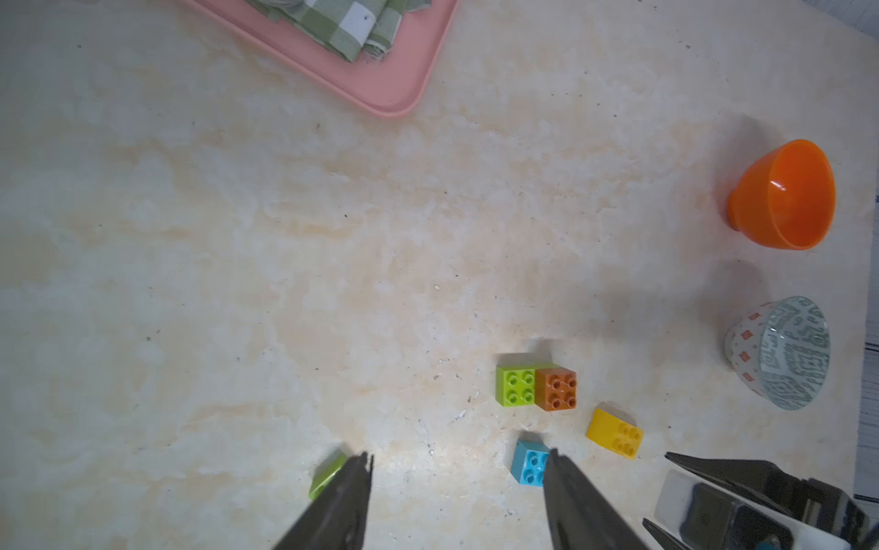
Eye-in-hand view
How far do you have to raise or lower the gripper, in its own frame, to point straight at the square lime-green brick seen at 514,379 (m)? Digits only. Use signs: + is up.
-0.110
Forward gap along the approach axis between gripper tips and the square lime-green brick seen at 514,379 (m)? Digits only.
0.156
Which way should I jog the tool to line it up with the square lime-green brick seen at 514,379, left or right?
right
